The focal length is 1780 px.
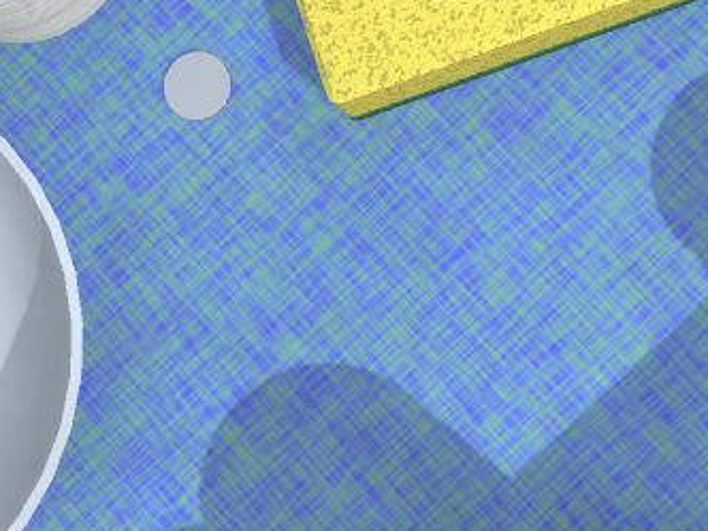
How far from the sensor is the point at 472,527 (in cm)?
49.0

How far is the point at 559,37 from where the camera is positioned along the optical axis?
481mm

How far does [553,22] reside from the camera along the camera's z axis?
1.533ft

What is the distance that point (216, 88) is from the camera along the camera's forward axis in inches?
20.16

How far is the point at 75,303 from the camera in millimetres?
465

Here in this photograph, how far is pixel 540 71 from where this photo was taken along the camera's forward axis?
0.50 metres

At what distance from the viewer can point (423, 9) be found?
47.3 centimetres

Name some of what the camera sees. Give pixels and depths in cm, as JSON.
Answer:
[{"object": "coin", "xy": [197, 86], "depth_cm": 51.3}]
